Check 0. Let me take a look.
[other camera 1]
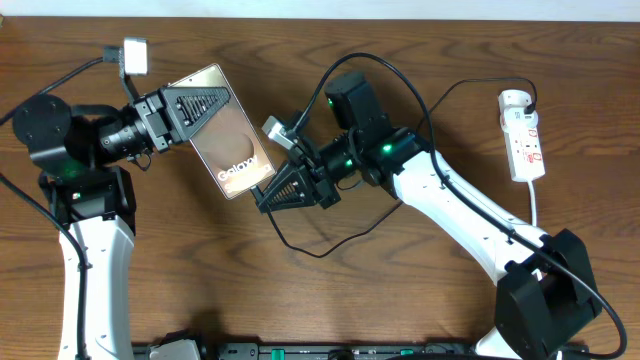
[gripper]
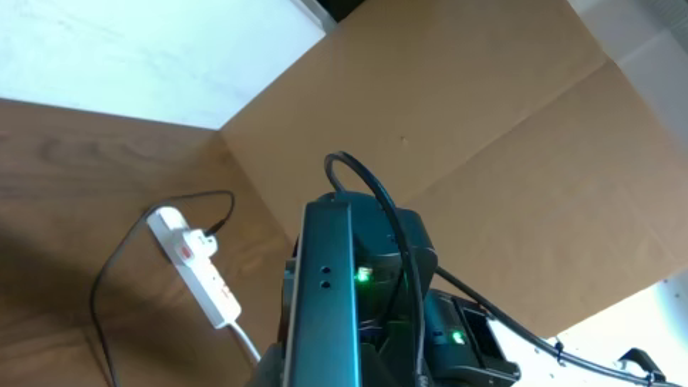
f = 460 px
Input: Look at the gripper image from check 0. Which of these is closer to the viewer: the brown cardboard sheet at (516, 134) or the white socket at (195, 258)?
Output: white socket
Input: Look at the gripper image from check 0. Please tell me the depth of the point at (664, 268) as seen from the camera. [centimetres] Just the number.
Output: 87.1
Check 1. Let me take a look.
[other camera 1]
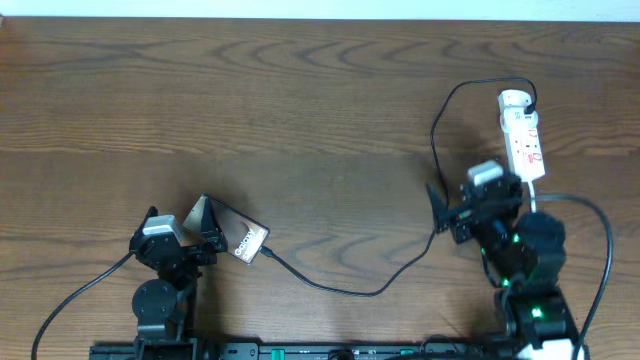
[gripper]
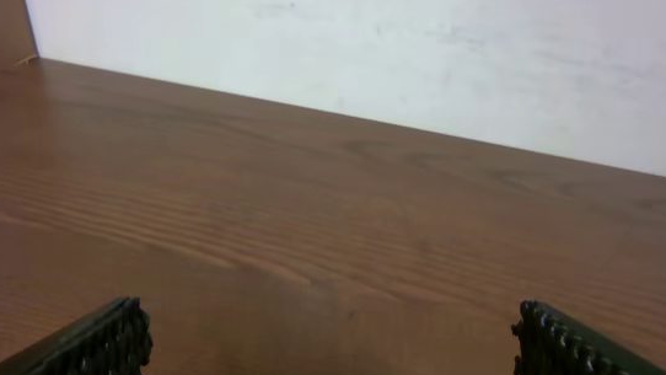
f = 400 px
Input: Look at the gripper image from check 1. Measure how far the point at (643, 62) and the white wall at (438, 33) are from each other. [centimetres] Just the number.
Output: 27.7
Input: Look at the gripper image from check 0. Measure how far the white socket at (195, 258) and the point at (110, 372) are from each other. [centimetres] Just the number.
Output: 20.8
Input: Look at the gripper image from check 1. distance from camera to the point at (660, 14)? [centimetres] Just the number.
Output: 48.9
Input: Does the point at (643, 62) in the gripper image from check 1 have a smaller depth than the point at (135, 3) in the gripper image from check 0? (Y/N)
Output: Y
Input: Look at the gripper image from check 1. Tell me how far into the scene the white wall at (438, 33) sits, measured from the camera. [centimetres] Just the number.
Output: 53.8
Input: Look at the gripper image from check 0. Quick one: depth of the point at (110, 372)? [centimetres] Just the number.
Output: 49.5
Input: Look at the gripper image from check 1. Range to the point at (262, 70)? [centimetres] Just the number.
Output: 59.8
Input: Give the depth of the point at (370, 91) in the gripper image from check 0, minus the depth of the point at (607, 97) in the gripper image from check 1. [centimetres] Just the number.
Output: 45.2
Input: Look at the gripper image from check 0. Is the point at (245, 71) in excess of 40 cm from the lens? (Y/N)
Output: Y
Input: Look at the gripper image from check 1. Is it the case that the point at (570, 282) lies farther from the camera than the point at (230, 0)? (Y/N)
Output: N
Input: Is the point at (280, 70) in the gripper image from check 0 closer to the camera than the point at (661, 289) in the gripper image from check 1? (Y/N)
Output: N
